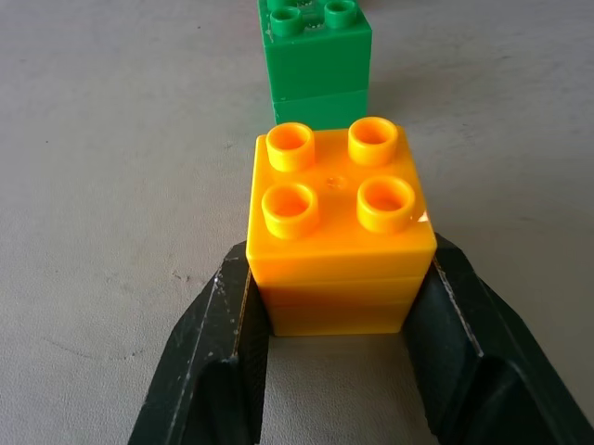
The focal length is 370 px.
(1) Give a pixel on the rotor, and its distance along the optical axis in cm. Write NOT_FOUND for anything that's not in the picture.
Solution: NOT_FOUND
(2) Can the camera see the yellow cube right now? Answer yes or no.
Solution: Yes.
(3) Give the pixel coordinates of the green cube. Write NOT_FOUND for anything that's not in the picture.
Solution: x=316, y=61
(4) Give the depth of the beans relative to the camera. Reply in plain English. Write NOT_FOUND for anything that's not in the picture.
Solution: NOT_FOUND
